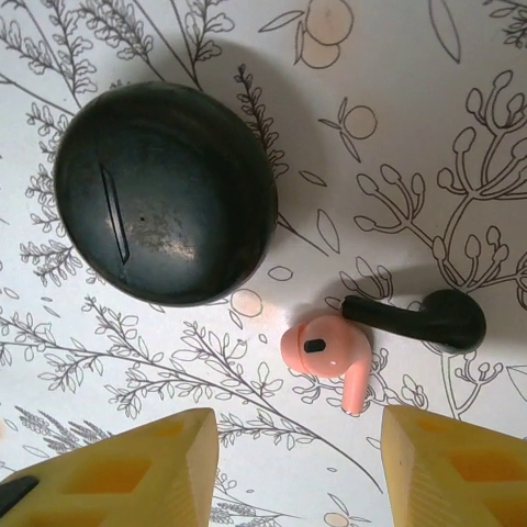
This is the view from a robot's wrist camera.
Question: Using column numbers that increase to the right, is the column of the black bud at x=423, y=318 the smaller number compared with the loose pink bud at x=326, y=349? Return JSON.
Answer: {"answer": "no"}

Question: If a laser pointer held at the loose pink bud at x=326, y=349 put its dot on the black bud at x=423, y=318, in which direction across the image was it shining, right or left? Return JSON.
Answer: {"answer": "right"}

